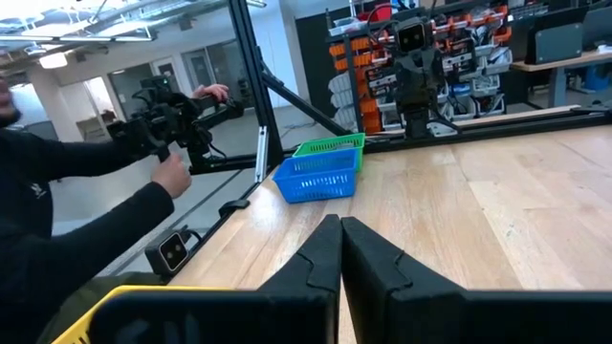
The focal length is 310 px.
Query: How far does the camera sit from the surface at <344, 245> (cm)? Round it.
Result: Looks like 9 cm.
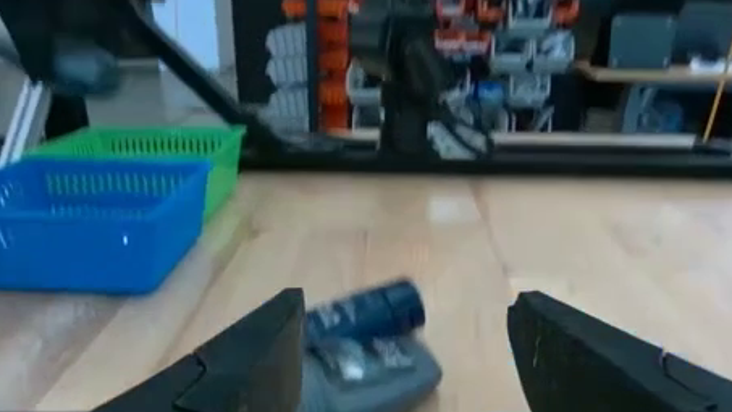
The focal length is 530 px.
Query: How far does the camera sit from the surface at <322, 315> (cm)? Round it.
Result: Looks like 25 cm.
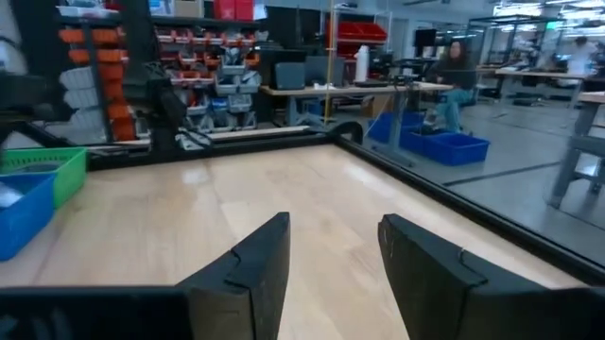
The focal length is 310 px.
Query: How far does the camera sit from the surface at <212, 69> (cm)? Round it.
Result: Looks like 201 cm.
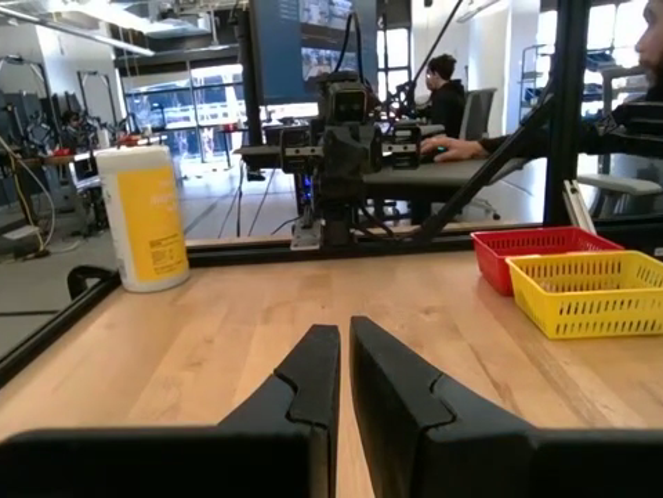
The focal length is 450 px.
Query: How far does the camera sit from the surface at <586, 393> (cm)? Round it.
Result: Looks like 40 cm.
